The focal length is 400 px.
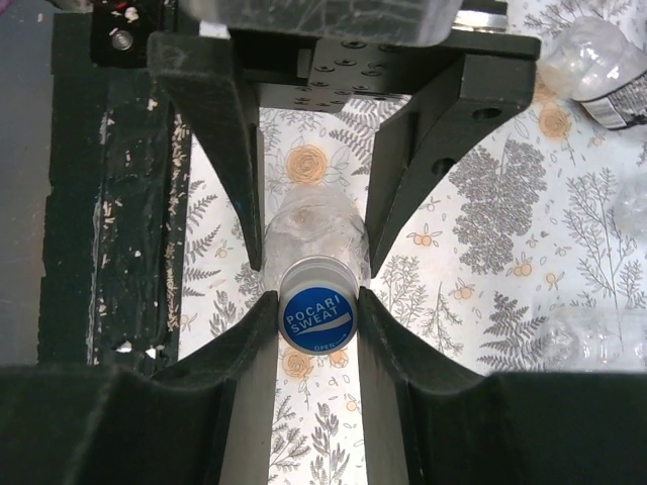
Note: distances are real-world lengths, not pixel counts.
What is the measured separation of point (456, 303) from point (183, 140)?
312 millimetres

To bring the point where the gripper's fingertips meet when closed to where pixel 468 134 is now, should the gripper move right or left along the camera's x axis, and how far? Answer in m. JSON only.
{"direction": "right", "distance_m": 0.048}

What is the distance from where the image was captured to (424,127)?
131mm

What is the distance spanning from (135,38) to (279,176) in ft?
0.66

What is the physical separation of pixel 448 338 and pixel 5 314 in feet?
1.42

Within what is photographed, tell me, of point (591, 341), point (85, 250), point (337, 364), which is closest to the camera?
point (337, 364)

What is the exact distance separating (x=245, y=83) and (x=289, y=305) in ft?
0.24

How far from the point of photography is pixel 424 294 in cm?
37.1

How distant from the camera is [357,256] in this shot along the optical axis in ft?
0.58

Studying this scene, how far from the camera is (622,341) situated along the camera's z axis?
36.1cm

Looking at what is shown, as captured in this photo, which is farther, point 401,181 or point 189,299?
point 189,299

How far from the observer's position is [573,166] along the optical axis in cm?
37.1

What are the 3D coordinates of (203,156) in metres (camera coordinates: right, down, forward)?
(-0.117, -0.089, 0.386)

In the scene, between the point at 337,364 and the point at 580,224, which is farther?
the point at 580,224

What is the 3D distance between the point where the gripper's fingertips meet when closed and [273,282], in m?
0.04

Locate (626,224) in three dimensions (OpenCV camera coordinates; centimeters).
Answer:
(28.1, -2.1, 36.5)

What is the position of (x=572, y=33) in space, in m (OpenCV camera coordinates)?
(0.207, -0.178, 0.327)

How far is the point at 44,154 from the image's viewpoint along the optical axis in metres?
0.40

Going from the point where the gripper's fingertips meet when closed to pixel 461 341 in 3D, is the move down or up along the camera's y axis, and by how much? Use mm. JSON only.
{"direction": "down", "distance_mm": 68}

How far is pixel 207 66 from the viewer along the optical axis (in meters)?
0.10

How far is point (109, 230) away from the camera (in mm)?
391

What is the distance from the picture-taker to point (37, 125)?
397mm

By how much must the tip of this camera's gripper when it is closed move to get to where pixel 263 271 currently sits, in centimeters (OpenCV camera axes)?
(-2.8, -0.7, 4.4)

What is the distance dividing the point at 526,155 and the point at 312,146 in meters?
0.20

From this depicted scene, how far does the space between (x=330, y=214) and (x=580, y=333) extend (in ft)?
1.03

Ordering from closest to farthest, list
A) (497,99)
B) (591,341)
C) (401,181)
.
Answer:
(497,99), (401,181), (591,341)
